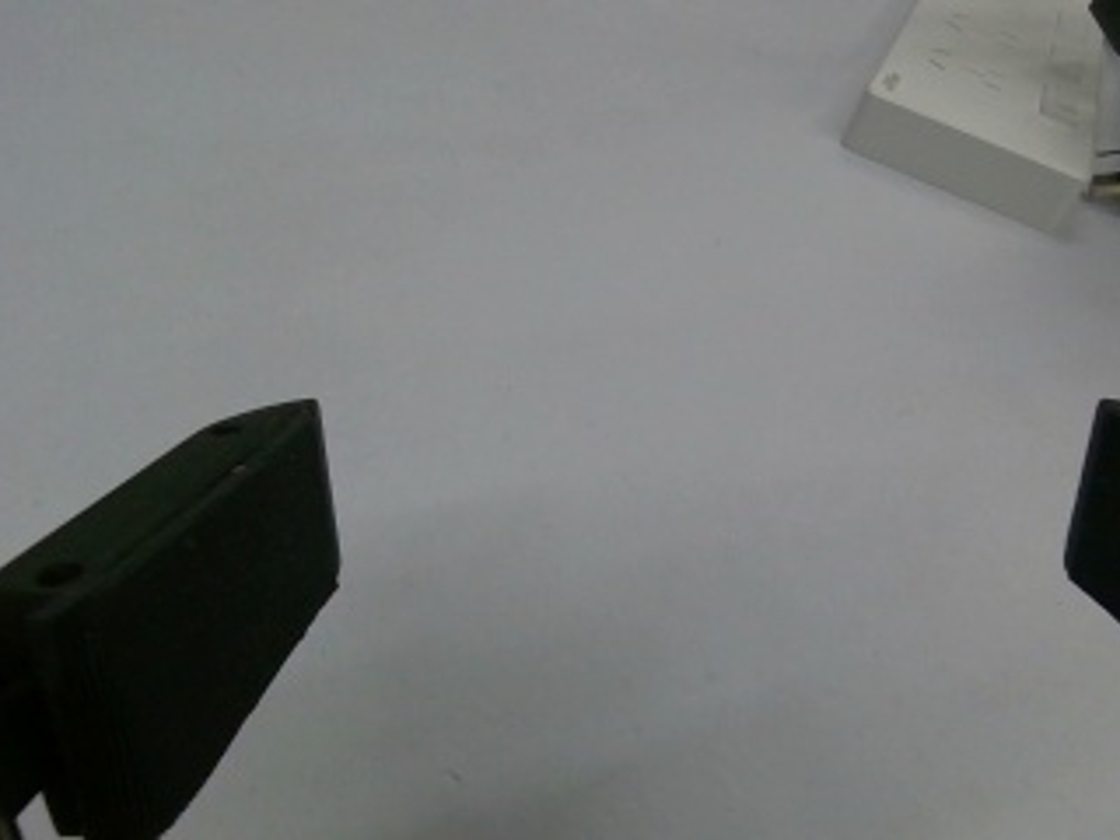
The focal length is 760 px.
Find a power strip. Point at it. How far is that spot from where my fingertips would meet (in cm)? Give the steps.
Where the fingertips would meet: at (719, 434), depth: about 11.2 cm
Power strip: at (978, 110), depth: about 27.8 cm
Ahead = object depth - fingertip depth = 27.8 - 11.2 = 16.6 cm
Right of the fingertips: about 11.0 cm
Down from the fingertips: about -11.6 cm
Total distance = sqrt(ahead^2 + right^2 + down^2) = sqrt(16.6^2 + 11.0^2 + (-11.6)^2) = 23.0 cm
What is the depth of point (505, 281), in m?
0.214
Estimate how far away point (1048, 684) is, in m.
0.172
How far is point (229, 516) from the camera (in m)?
0.072
